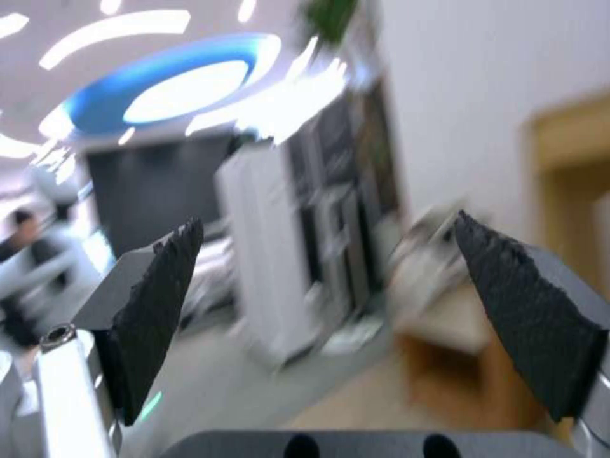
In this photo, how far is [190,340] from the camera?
3.357m

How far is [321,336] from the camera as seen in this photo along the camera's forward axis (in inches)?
93.60

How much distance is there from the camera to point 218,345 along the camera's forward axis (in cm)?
294.2

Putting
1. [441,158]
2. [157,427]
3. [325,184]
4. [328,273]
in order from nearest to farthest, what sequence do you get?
[441,158]
[157,427]
[328,273]
[325,184]

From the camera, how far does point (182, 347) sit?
3.213 m

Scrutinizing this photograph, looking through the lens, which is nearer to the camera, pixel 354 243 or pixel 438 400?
pixel 438 400

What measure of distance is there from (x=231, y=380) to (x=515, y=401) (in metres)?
1.691

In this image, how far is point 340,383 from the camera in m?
1.737

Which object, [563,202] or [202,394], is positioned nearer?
[563,202]

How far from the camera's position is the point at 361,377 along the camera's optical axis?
5.639 ft

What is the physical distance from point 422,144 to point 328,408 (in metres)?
1.120

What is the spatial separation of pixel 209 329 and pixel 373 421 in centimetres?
257.5

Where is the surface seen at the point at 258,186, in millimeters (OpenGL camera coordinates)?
(-288, 207, -1975)

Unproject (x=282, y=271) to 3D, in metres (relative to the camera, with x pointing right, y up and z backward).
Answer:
(-0.142, -0.202, -2.011)

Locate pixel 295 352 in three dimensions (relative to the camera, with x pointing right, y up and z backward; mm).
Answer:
(-61, -606, -2052)

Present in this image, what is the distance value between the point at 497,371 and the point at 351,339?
1181 millimetres

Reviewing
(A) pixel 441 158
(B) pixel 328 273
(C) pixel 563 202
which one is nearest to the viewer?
(C) pixel 563 202

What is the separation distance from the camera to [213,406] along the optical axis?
6.332ft

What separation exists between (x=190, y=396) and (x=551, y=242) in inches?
82.94

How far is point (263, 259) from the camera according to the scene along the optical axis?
76.76 inches

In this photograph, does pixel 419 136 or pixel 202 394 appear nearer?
pixel 419 136

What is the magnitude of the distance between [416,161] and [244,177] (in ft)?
3.336

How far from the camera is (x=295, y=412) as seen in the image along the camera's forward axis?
162.2cm
